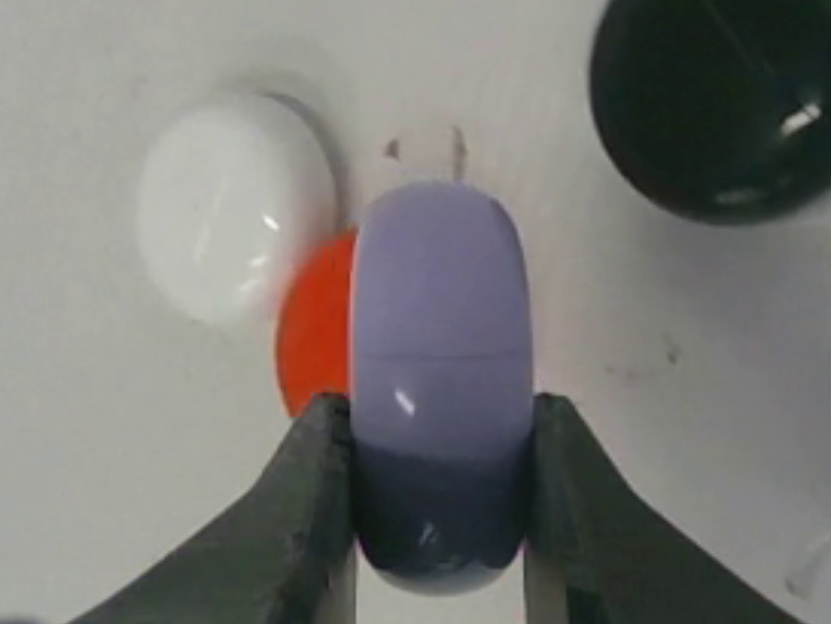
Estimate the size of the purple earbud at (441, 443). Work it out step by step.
True span ≈ 4.5 cm
Edges: (441, 184), (441, 588)
Span in the image = 588 - 184 = 404 px
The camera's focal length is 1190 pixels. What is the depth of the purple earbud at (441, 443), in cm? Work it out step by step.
Distance from the camera = focal length * true span / span in the image = 1190 * 4.5 / 404 = 13.3 cm
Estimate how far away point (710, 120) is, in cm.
18.2
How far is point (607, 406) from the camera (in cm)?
21.4
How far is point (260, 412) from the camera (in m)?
0.26
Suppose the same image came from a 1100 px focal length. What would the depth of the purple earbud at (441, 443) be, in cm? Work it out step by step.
Distance from the camera = focal length * true span / span in the image = 1100 * 4.5 / 404 = 12.3 cm
